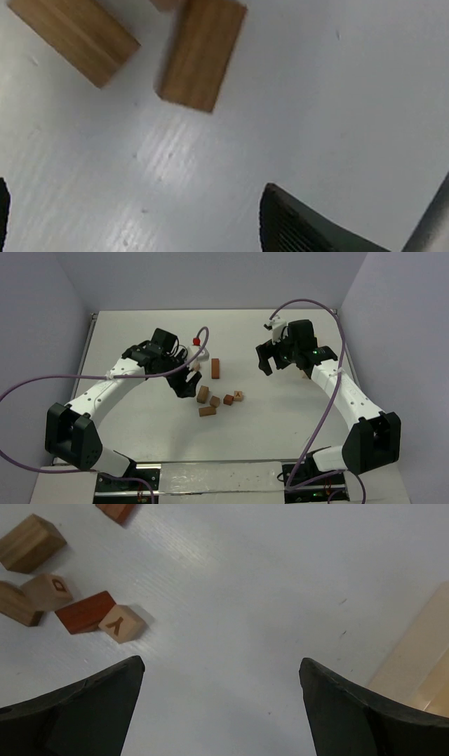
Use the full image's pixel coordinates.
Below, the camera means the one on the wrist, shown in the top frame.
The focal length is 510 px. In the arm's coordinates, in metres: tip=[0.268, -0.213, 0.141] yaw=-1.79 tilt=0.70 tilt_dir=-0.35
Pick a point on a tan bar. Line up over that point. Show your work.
Tan bar: at (72, 22)
Spot straight below the gripper: (115, 118)
Gap right in the picture ~ -0.021 m
Gap up in the picture ~ 0.051 m
Picture right, in the arm's axes = (cos(yaw), sin(yaw)) = (cos(-1.79), sin(-1.79)) = (-0.217, -0.976)
Picture up, in the arm's axes = (-sin(yaw), cos(yaw)) = (0.976, -0.217)
Move = gap right * picture right + gap up * picture up = -0.021 * (-0.217, -0.976) + 0.051 * (0.976, -0.217) = (0.054, 0.009) m
Goal = tip + move = (0.268, -0.213) + (0.054, 0.009) = (0.322, -0.204) m
Length of the move = sqrt(0.054**2 + 0.009**2) = 0.055 m
Lined up before the move (within 0.02 m)? 0.055 >= 0.02, so no
